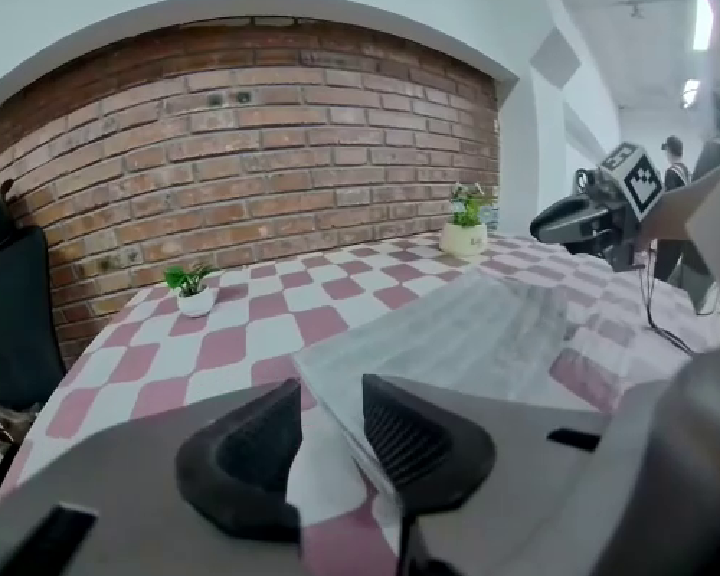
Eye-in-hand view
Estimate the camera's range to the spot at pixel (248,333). roughly 27.9 centimeters
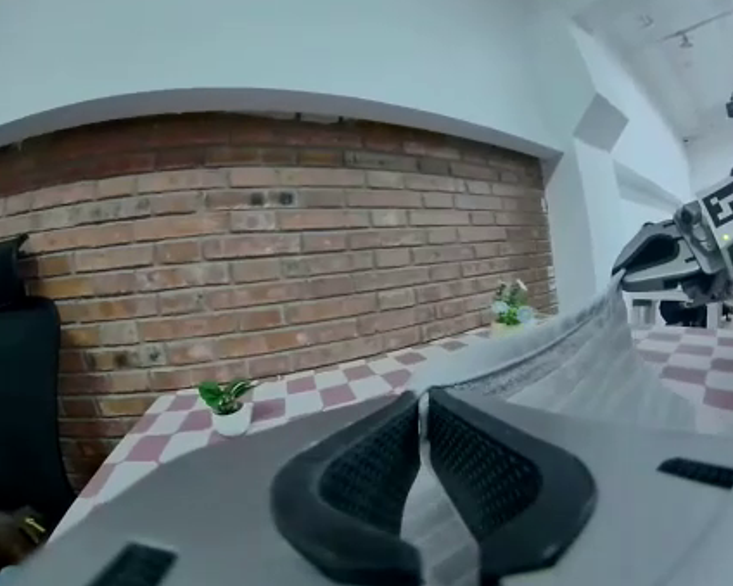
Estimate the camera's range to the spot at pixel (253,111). roughly 60.1 centimeters
